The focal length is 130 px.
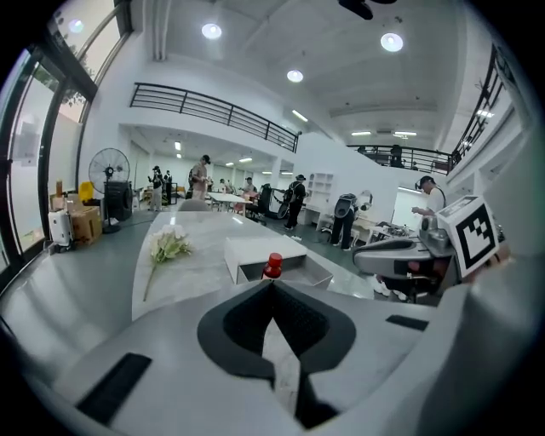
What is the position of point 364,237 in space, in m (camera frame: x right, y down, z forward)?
(2.537, 0.533, 3.087)

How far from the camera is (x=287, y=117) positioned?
4.610 meters

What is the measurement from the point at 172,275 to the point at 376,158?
6260 millimetres

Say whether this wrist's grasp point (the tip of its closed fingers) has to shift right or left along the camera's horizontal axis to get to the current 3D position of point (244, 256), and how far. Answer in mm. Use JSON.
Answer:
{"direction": "left", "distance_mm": 79}

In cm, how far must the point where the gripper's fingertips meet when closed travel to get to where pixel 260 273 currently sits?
25.9

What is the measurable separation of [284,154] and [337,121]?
3.349 m

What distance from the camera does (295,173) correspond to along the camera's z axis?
4964 millimetres

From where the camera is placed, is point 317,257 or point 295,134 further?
point 295,134

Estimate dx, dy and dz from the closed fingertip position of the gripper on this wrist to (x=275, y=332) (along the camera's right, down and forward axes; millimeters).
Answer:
(-1, 175, 96)

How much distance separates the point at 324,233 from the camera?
12.321 feet

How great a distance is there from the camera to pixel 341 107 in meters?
4.281

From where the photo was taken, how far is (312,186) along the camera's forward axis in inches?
171.49

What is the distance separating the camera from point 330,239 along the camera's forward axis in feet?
9.975

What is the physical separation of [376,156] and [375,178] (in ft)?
6.629

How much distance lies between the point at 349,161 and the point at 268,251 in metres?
4.335

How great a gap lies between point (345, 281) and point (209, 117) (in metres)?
4.739

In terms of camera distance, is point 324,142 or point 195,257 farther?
point 324,142

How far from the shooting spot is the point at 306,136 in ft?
15.090

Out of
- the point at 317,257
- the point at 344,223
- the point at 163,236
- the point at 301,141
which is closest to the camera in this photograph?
the point at 163,236

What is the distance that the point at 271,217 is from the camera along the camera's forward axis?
4152 mm

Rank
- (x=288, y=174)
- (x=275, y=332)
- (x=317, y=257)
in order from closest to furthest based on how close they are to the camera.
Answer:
(x=275, y=332)
(x=317, y=257)
(x=288, y=174)

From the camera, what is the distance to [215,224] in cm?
76.4

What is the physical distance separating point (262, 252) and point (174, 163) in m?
6.436

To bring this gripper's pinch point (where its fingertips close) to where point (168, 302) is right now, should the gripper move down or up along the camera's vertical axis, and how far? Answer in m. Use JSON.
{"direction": "down", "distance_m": 0.128}

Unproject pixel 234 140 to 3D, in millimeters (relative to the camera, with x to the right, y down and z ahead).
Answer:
(-1202, -2493, 3719)

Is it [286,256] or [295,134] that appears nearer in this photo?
[286,256]

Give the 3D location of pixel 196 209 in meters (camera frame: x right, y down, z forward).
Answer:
(-0.704, -0.074, 1.100)
